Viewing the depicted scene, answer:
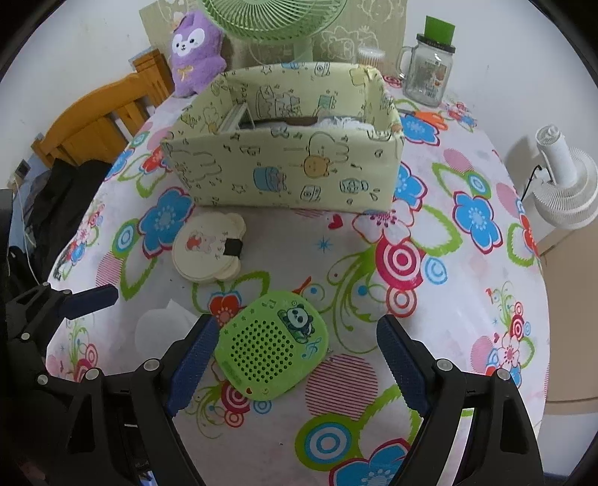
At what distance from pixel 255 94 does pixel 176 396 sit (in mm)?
309

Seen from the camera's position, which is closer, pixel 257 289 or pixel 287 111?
pixel 257 289

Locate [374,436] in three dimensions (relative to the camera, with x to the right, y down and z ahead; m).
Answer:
(0.063, 0.147, 0.137)

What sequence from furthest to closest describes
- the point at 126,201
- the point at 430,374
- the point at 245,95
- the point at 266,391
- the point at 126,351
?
the point at 126,201
the point at 245,95
the point at 126,351
the point at 266,391
the point at 430,374

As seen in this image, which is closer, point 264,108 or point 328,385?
point 328,385

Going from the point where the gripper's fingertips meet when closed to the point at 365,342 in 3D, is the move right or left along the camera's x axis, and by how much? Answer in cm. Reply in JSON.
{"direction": "right", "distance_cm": 5.4}

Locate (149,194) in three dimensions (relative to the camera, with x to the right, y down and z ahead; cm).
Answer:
(-20.1, -8.3, 25.9)

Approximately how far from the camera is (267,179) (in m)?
0.18

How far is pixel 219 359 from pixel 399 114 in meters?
0.41

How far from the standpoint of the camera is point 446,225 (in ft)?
0.69

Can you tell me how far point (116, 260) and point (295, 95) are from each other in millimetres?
304

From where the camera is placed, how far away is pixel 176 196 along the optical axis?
0.822ft

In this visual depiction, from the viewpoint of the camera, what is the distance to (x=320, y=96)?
233 mm

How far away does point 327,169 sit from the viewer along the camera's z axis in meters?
0.17

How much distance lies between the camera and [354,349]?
0.559 feet

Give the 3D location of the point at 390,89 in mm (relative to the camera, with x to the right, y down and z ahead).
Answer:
(186, -331, 341)

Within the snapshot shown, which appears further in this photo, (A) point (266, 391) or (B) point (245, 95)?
(B) point (245, 95)

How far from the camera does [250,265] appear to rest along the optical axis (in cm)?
20.7

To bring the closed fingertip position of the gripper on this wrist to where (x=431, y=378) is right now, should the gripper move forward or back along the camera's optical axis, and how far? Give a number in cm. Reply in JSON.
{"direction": "back", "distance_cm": 6.7}

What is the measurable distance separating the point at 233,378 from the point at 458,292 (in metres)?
0.21

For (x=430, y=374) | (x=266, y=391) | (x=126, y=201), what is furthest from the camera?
(x=126, y=201)

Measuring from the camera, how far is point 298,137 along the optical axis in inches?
5.58

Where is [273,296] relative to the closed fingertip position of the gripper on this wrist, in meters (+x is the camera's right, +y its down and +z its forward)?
(-0.020, -0.004, 0.056)

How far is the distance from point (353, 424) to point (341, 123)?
1.029ft

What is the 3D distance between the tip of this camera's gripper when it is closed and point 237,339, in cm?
7.2

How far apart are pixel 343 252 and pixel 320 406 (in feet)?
0.44

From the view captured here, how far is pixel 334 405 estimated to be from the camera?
15.2 centimetres
